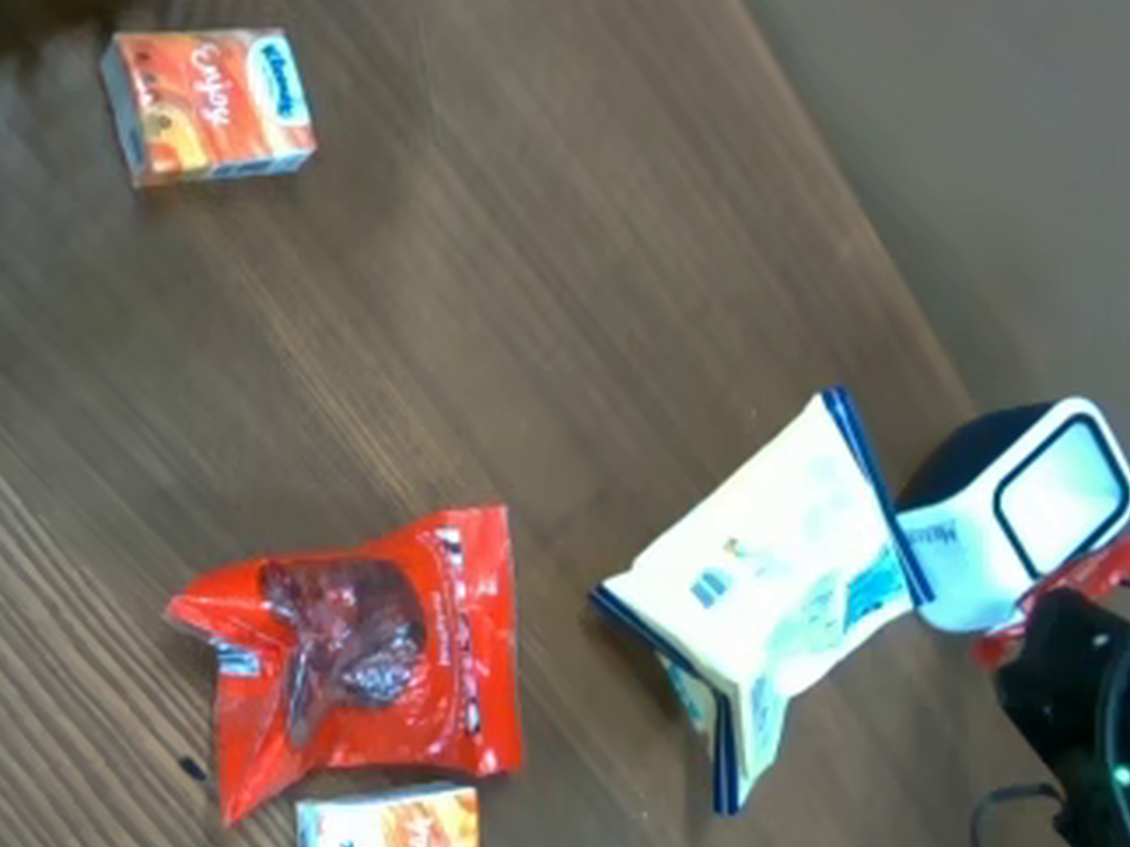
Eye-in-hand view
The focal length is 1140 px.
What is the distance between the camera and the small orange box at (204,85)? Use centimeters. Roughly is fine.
44 centimeters

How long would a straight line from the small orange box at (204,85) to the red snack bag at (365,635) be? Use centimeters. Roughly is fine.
22 centimeters

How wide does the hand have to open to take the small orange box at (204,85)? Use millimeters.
74 millimeters

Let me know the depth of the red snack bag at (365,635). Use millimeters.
426 millimeters

